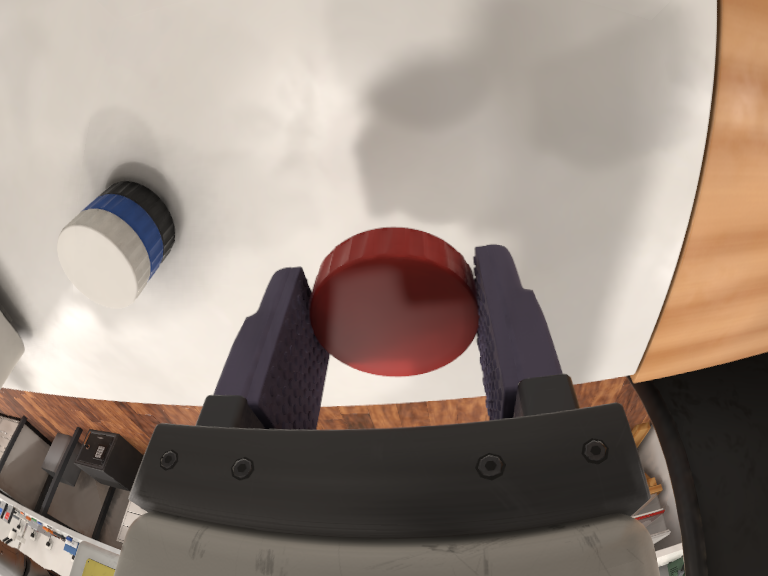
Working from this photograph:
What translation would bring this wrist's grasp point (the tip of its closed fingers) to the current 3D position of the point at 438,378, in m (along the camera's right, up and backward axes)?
(0.034, -0.059, -0.138)

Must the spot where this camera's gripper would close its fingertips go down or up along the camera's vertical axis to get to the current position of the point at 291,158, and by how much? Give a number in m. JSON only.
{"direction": "up", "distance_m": 0.064}

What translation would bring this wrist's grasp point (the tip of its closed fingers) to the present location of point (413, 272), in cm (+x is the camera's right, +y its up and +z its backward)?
(0.4, 0.9, 2.3)

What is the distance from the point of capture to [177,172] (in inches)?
6.92

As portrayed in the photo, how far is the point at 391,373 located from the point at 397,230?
53 millimetres

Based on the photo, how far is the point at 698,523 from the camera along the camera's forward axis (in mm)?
314

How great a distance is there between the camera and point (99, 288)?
0.169 m

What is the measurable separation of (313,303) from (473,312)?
0.158ft

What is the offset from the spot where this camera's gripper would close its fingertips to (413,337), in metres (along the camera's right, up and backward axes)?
(0.006, -0.011, 0.006)

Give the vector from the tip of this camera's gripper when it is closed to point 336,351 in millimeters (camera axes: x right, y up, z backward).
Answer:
(-20, -17, 0)

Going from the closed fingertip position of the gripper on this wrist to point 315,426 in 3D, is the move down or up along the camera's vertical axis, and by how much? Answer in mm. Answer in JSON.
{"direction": "down", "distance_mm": 39}

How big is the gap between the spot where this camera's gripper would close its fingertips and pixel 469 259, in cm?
8.5

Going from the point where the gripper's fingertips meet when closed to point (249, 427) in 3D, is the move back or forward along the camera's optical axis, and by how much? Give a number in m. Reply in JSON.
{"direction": "back", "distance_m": 0.048}

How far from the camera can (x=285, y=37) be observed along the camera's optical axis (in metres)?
0.135

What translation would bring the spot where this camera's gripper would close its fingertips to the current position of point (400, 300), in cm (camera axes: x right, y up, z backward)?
(0.1, 0.1, 1.6)

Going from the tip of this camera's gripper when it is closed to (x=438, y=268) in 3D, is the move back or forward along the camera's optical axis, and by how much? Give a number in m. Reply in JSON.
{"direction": "back", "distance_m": 0.024}

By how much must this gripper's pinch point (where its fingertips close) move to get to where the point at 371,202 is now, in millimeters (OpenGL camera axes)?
(-10, 45, -53)

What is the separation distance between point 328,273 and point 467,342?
0.050 meters

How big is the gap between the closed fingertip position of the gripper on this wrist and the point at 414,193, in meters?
0.070

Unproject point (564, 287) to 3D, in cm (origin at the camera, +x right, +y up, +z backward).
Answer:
(10.4, 0.0, -21.2)
